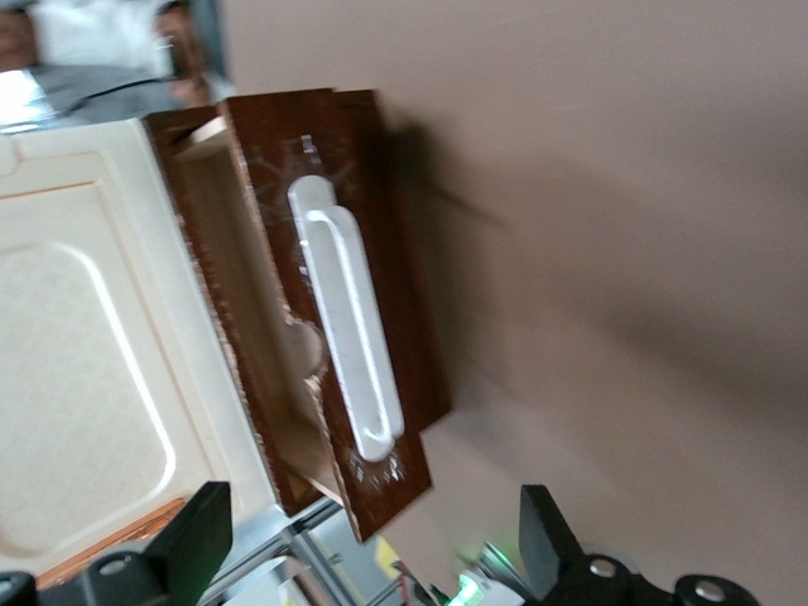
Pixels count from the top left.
**Starting from the current fingertip position, how should the arm move in the gripper frame to reach the long white bar handle at (347, 328)? Round it.**
3cm to the left / 1cm up / 18cm forward

